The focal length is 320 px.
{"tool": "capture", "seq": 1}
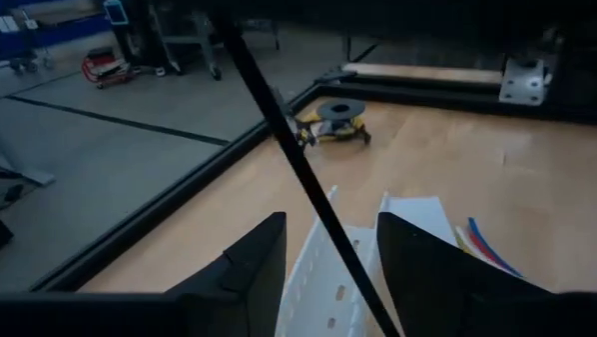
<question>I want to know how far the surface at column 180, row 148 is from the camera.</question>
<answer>214 centimeters.</answer>
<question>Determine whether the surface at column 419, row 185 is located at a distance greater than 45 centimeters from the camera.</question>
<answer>No.</answer>
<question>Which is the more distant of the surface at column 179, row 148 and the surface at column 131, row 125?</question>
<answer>The surface at column 131, row 125.</answer>
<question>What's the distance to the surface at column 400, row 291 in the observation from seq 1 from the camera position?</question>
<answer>9 centimeters.</answer>
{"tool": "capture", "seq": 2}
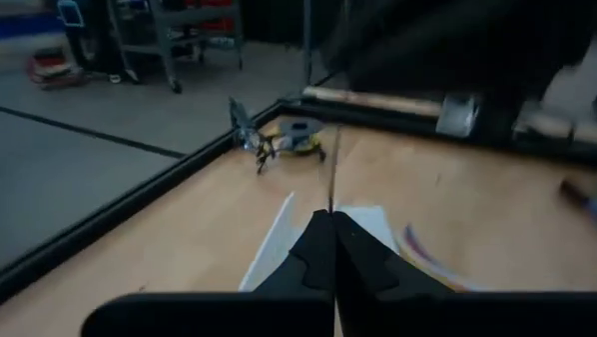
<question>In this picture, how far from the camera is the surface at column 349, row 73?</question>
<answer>13 centimeters.</answer>
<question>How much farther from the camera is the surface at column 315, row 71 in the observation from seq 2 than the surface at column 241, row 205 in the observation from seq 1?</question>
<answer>304 centimeters.</answer>
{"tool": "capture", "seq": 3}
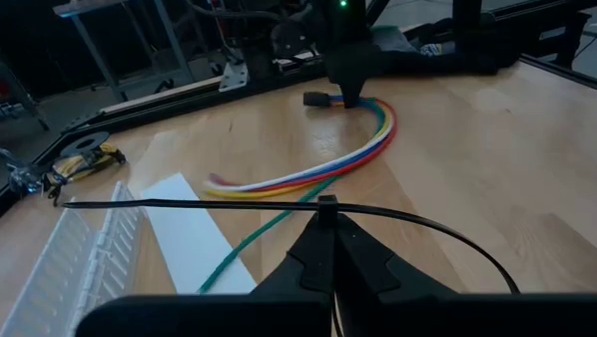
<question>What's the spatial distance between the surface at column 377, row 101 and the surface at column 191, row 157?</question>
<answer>26 centimeters.</answer>
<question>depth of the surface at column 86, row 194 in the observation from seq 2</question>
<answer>173 centimeters.</answer>
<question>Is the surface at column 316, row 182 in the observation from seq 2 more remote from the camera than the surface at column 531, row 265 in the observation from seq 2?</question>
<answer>Yes.</answer>
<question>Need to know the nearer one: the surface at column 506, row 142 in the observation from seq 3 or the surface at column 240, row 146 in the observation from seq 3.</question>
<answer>The surface at column 506, row 142 in the observation from seq 3.</answer>
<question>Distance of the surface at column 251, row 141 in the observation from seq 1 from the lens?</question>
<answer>45 centimeters.</answer>
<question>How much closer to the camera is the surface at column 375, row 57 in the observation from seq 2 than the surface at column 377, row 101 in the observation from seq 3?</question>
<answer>31 centimeters.</answer>
